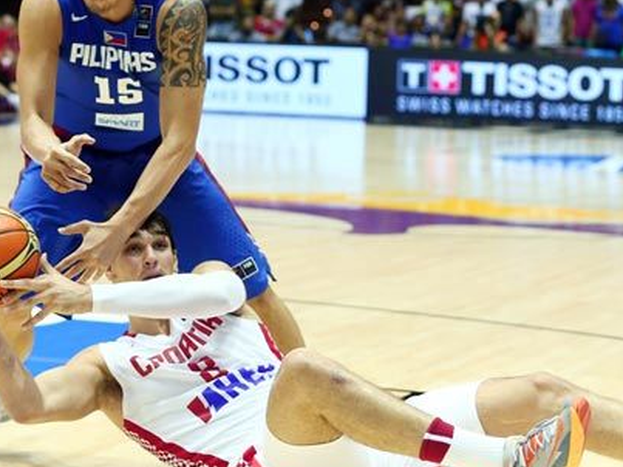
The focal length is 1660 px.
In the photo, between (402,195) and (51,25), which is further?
(402,195)

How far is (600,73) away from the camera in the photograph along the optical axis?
2032 centimetres

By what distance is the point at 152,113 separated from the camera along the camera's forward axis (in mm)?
5790

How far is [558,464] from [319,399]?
61 centimetres

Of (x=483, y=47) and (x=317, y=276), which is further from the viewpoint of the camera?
(x=483, y=47)

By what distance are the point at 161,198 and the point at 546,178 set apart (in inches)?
393

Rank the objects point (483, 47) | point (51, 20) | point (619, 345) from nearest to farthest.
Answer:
point (51, 20), point (619, 345), point (483, 47)

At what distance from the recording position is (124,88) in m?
5.73

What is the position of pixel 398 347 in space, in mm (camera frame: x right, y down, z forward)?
(387, 508, 7425)

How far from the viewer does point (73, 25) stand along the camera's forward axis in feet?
18.4

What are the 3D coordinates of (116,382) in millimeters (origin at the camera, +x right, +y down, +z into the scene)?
(-559, 428, 4790)

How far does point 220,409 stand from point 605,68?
1630 cm

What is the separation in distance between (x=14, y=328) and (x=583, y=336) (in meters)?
3.15

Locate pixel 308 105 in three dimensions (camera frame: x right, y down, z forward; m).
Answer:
(-0.04, -1.67, 21.75)

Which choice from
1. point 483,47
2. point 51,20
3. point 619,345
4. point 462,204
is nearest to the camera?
point 51,20

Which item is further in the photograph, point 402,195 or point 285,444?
point 402,195

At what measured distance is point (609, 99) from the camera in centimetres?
2033

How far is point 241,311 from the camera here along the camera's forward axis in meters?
4.94

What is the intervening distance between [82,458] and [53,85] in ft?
4.16

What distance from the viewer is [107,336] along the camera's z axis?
7451 millimetres

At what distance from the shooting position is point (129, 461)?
548 cm

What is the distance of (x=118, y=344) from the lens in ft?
15.9

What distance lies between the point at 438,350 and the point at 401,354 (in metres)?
0.20
